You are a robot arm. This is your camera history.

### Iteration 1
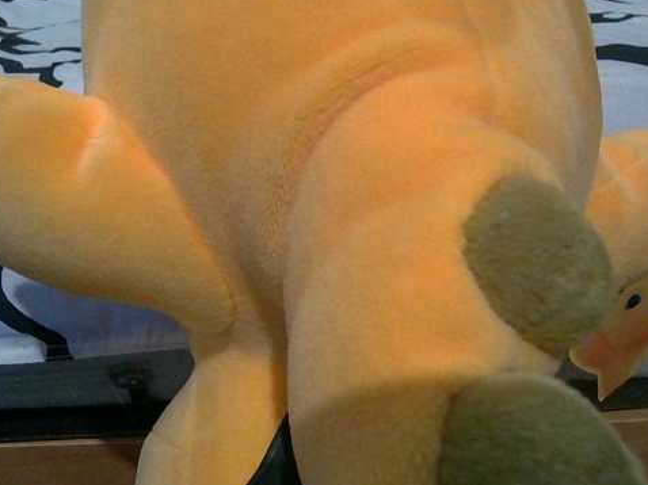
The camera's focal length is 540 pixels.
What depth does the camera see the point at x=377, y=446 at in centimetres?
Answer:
5.8 cm
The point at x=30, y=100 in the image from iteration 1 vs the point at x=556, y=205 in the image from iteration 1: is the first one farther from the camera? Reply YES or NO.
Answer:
YES
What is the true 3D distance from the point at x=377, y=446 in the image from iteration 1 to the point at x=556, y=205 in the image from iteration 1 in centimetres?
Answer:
3.3 cm

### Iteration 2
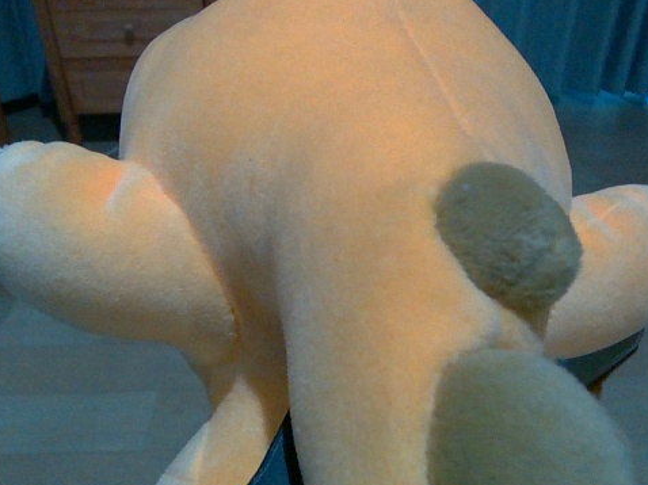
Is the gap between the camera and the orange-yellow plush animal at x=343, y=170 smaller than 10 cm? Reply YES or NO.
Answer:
YES
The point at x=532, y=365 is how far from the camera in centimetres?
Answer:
6.3 cm

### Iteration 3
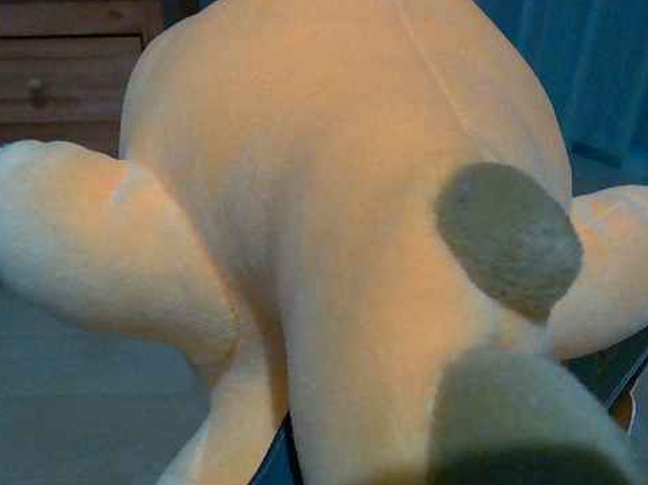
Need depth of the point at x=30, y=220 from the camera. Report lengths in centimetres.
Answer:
10.9 cm
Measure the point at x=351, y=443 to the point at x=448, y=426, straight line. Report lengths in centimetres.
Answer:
1.2 cm
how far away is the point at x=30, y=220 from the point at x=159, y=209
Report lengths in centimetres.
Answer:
2.6 cm

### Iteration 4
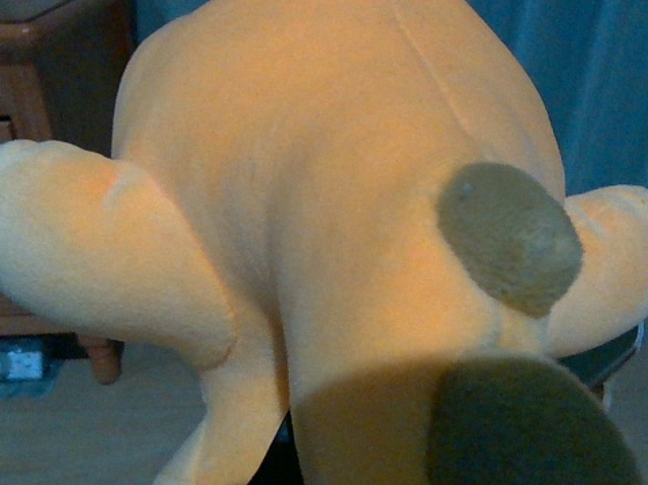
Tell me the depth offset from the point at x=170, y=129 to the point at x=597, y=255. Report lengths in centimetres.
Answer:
2.1 cm

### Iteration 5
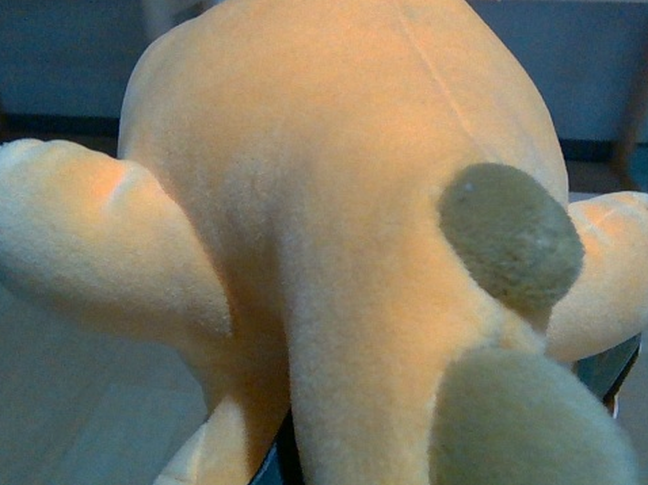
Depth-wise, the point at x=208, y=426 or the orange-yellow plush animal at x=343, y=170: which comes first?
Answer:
the orange-yellow plush animal at x=343, y=170
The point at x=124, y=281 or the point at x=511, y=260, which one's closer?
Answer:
the point at x=511, y=260

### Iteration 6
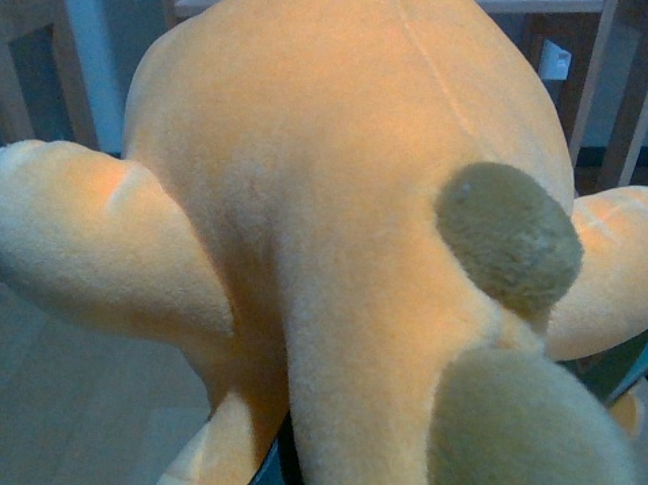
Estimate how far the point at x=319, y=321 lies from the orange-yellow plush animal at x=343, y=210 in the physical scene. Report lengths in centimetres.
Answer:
1.5 cm
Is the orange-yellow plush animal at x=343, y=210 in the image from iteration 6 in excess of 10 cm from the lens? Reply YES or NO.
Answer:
NO
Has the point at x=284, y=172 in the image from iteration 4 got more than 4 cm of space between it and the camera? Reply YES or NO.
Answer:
YES
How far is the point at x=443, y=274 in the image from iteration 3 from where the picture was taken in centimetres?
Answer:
6.4 cm
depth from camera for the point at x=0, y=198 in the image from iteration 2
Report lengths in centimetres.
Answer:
11.0 cm
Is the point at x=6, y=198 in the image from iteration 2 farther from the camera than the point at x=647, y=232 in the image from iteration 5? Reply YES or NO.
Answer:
NO
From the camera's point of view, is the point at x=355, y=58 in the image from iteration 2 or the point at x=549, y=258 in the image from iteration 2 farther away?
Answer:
the point at x=355, y=58 in the image from iteration 2
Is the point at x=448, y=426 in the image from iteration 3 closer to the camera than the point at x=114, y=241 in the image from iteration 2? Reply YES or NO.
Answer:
YES
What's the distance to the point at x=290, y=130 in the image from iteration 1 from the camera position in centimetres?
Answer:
7.7 cm
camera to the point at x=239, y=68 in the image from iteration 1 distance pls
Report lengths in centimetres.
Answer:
8.3 cm
